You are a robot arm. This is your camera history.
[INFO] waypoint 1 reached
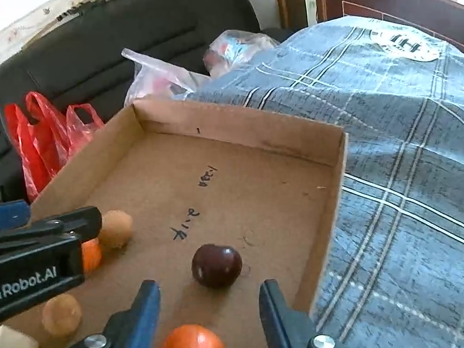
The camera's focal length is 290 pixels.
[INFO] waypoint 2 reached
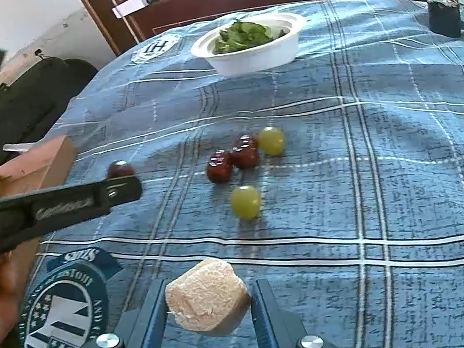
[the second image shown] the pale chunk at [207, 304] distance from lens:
10 centimeters
